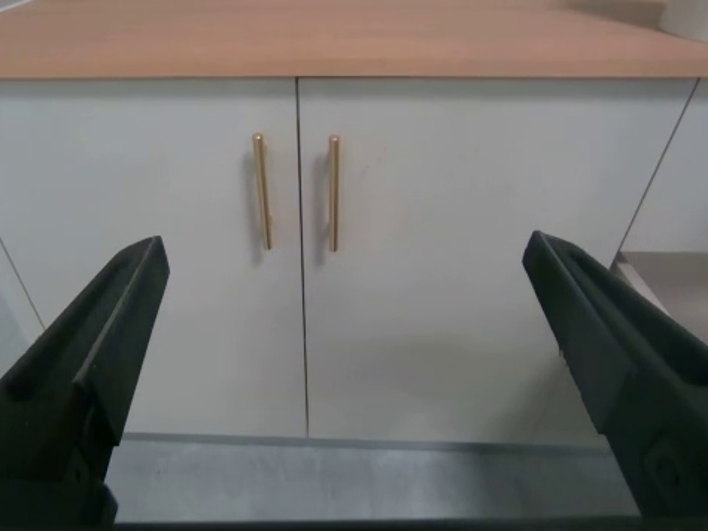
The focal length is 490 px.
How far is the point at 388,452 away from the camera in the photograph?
966 millimetres

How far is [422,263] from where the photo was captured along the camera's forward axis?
63.0cm

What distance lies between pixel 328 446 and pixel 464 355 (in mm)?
382

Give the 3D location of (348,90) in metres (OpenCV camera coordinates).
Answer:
(-0.007, -0.174, 0.488)

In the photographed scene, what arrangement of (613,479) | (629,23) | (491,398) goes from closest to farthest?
(629,23) → (491,398) → (613,479)

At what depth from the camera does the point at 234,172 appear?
0.539m

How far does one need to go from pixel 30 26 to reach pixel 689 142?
0.781 meters

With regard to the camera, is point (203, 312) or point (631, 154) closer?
point (631, 154)

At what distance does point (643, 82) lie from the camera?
498 millimetres

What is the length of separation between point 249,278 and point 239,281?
0.016 metres

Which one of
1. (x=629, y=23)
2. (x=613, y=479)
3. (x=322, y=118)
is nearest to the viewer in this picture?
(x=322, y=118)

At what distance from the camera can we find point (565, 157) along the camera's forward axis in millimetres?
545

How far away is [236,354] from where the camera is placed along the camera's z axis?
72.7 cm

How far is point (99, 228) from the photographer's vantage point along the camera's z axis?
0.579 metres

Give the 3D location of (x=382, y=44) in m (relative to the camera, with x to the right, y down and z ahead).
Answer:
(0.028, -0.232, 0.517)

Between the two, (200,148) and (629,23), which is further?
(629,23)

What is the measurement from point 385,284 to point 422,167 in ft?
0.561

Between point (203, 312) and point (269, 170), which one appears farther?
point (203, 312)

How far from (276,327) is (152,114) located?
333 millimetres

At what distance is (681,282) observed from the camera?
2.359 ft

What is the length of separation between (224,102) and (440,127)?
225 millimetres

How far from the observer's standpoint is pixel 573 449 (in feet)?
3.258

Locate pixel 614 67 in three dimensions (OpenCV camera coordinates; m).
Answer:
(0.247, -0.188, 0.485)
